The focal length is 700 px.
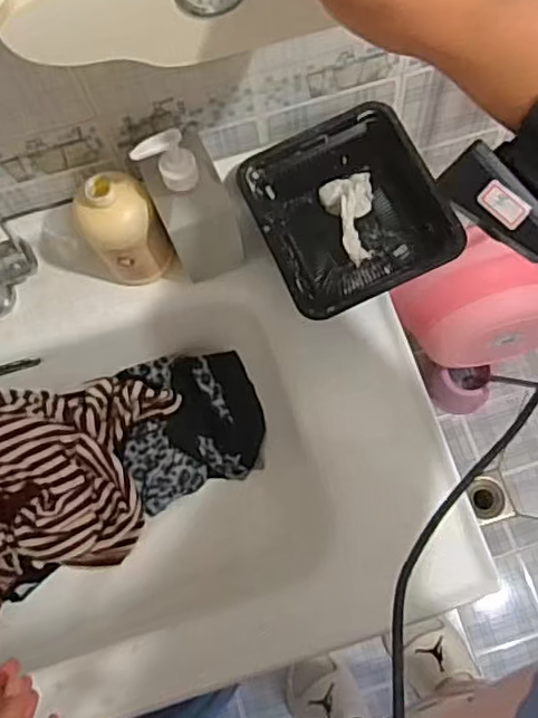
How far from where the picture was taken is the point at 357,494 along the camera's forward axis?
681mm

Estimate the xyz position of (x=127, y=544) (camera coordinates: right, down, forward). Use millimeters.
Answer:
(-159, 210, 799)

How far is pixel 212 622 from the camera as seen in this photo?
25.81 inches

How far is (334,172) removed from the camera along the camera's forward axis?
2.440 feet

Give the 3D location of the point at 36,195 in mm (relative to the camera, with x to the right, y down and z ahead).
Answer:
(-237, -166, 723)

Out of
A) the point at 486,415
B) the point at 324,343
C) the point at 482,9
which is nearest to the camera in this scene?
the point at 482,9

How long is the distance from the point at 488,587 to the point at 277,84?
0.51 m

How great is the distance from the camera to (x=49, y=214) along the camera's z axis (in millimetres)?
744

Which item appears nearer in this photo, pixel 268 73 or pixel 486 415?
pixel 268 73

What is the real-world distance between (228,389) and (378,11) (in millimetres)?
521

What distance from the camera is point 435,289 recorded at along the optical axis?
4.060 feet

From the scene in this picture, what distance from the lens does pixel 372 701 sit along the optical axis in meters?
1.27

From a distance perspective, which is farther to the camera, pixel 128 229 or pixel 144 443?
pixel 144 443

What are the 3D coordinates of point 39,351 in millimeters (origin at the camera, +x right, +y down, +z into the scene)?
(-253, -9, 785)

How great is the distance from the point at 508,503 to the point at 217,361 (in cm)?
84.2

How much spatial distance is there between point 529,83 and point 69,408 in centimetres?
63.3

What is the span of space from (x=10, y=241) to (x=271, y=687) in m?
1.00

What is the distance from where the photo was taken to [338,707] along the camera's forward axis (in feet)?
4.11

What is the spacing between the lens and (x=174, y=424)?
0.83 m

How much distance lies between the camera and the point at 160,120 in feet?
2.19

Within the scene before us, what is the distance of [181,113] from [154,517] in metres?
0.44

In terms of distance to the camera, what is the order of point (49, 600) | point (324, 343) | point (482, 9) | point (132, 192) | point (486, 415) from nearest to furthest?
1. point (482, 9)
2. point (132, 192)
3. point (324, 343)
4. point (49, 600)
5. point (486, 415)

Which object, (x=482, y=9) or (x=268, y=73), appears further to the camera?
(x=268, y=73)
